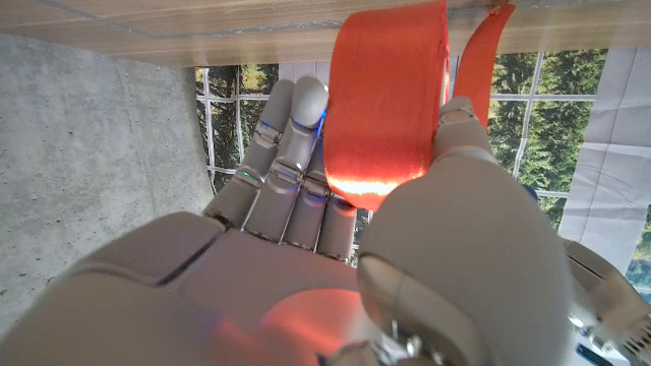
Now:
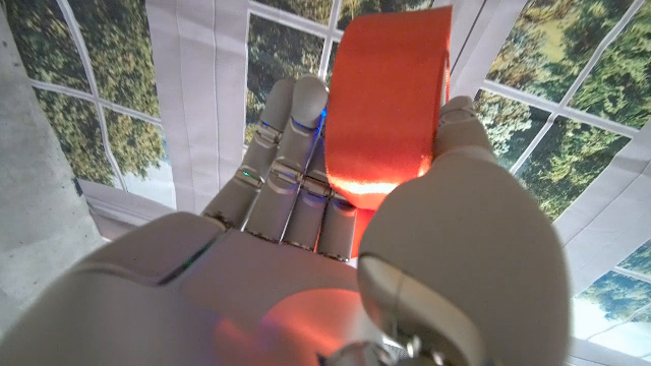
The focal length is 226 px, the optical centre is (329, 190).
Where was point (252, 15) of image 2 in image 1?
hidden
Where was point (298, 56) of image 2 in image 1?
hidden
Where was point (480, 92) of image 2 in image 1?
hidden
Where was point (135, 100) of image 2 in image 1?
hidden
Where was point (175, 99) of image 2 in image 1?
hidden
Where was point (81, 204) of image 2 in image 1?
hidden
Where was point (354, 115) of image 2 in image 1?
moved
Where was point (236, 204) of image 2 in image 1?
on the gripper
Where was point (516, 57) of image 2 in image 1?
hidden
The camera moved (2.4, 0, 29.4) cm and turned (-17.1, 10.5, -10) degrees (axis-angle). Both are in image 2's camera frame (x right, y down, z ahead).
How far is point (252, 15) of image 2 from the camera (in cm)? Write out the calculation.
Match in image 1: hidden, so can't triangulate
Depth by eye ≈ 31.3 cm
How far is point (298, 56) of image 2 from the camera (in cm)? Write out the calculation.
Match in image 1: hidden, so can't triangulate
Depth by eye ≈ 32.9 cm
